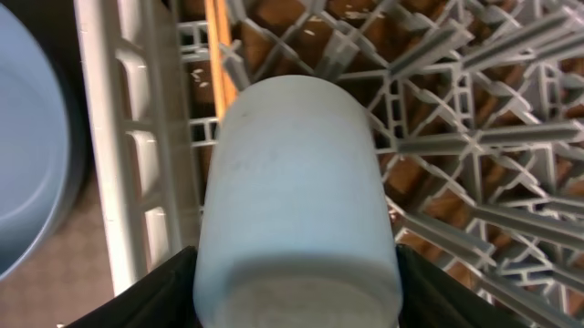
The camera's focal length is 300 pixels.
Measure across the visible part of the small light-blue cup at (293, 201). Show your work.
Real size ≈ 5.9 cm
Edges: (205, 201), (385, 201)
Size in pixels = 385 - 205 = 180 px
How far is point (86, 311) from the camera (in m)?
0.219
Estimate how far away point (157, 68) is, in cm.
16.6
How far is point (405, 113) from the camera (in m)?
0.210
